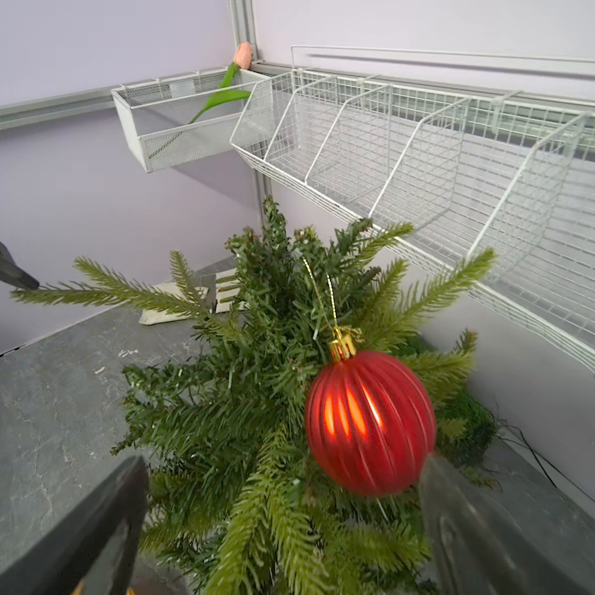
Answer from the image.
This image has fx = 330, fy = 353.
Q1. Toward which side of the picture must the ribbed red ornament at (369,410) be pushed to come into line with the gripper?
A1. left

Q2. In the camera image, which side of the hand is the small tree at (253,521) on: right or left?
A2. left

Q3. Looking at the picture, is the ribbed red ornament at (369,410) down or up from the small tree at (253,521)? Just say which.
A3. up

